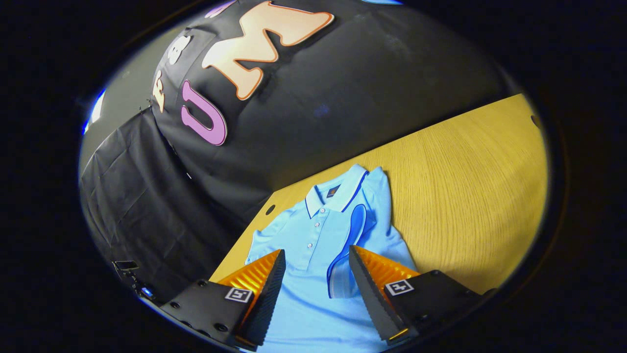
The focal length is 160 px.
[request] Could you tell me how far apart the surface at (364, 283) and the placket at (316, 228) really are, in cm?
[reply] 21
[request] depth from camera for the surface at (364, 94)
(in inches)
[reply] 11
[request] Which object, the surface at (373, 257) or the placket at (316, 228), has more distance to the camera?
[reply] placket at (316, 228)
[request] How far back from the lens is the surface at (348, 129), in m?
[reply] 0.36
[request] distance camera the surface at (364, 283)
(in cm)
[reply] 8
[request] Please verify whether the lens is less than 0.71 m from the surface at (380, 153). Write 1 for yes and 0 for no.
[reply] 1
